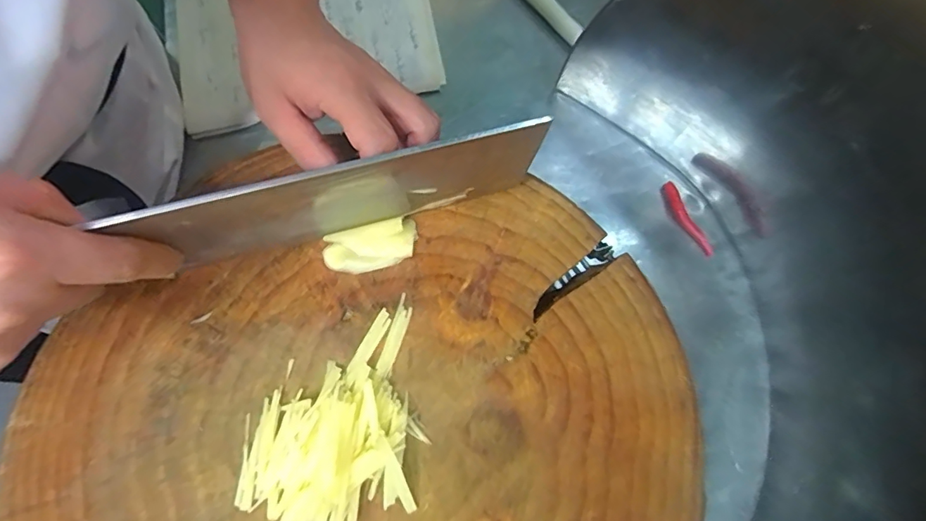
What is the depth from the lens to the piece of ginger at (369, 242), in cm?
32.2
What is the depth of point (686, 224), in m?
0.468
